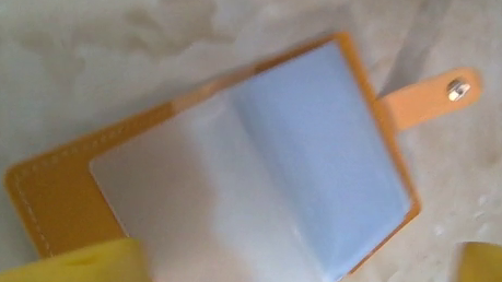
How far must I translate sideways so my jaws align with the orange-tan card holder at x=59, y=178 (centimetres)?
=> Left by 7.7 centimeters.
